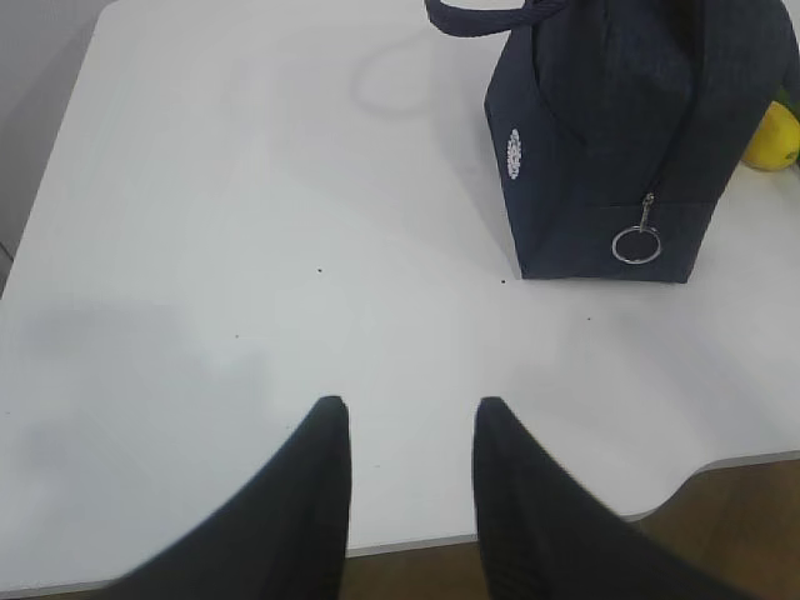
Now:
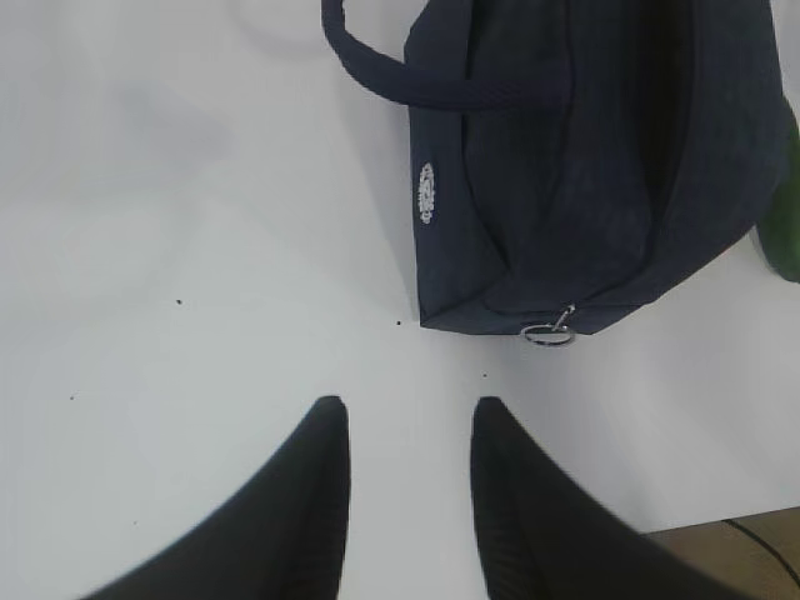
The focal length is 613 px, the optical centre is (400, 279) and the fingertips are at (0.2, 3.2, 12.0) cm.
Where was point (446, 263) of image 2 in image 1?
[537, 189]
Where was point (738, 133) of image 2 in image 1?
out of view
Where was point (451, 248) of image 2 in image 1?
[539, 171]
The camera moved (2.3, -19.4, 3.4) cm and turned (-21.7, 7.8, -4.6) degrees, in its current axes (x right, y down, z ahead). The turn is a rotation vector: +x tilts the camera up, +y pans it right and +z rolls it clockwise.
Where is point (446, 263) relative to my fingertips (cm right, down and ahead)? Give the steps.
Match in image 1: (537, 189)
Lens distortion: small
With the camera's turn undone = (537, 189) rotated by (21.7, -7.8, 4.6) degrees = (481, -60)
Parallax in y = -60 - 263 = -323 px
Pixels from centre = -60 - 279 = -339 px
Depth = (focal length * move down - pixels from centre * move ahead) / parallax = (613 * (-19.4) - (-339) * 3.4) / (-323) = (-11892.2 - (-1152.6)) / (-323) = -10739.6 / (-323) = 33.2 cm
Right of the camera = (x - centre x) * depth / focal length = (446 - 400) * 33.2 / 613 = 2.5 cm
Down from the camera = (y - centre y) * depth / focal length = (263 - 279) * 33.2 / 613 = -0.9 cm
Offset = (right, down, depth) - fingertips = (2.5, -0.9, 33.2) - (0.2, 3.2, 12.0) = (2.3, -4.1, 21.2) cm
Would closing now pinch that exact spot? no
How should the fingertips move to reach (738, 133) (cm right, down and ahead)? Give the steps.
Match in image 1: out of view, so can't triangulate
Depth by eye: about 23.3 cm
Right of the camera: about 12.7 cm
Down from the camera: about -5.5 cm
Offset = (right, down, depth) - fingertips = (12.7, -5.5, 23.3) - (0.2, 3.2, 12.0) = (12.5, -8.7, 11.3) cm
Would closing now pinch that exact spot? no
